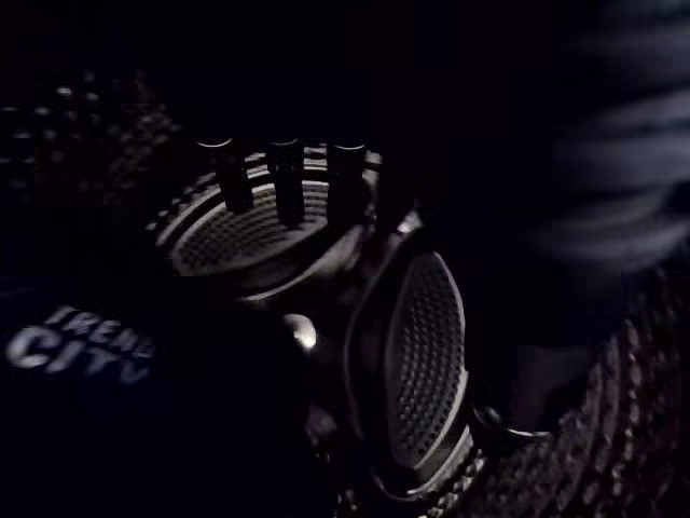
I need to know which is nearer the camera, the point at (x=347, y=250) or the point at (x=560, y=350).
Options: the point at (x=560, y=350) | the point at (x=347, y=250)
the point at (x=560, y=350)

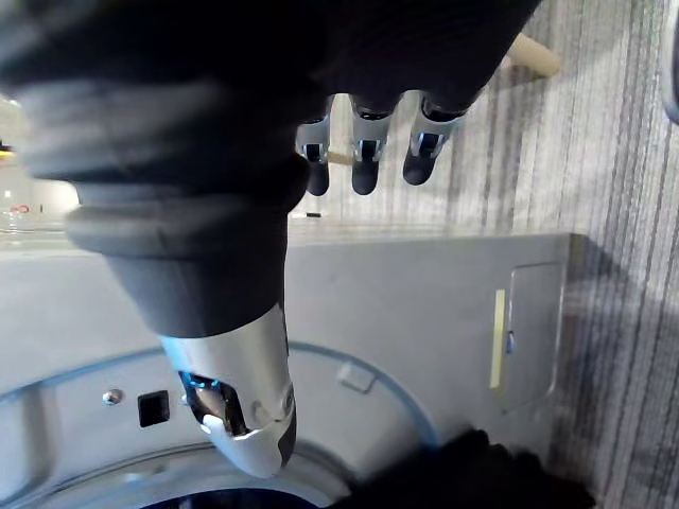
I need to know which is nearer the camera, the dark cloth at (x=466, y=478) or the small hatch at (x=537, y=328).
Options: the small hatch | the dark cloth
the dark cloth

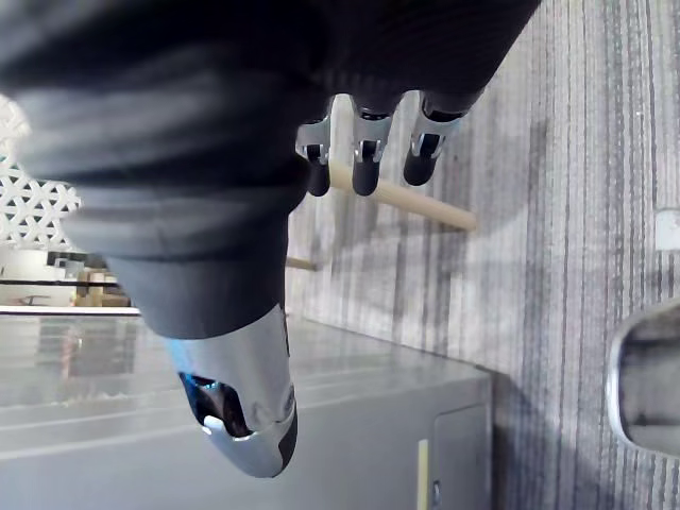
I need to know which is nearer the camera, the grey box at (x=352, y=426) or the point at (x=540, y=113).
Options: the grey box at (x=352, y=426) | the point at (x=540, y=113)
the grey box at (x=352, y=426)

